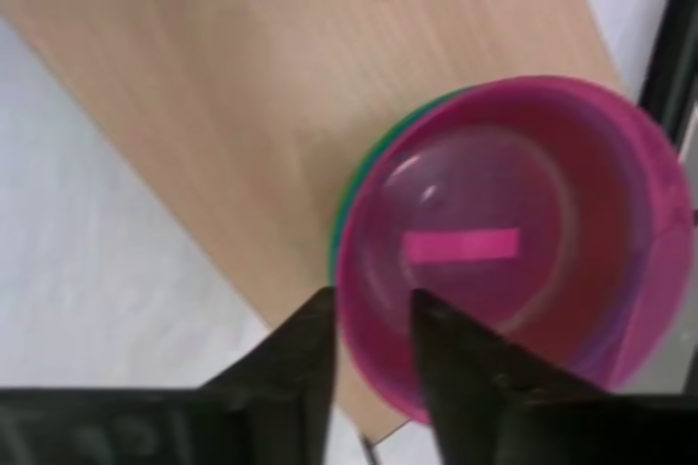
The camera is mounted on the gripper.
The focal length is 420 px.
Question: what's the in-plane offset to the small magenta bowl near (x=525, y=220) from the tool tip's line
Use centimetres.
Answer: right by 5.9, then up by 0.7

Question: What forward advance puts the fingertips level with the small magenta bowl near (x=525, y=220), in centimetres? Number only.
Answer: 4.8

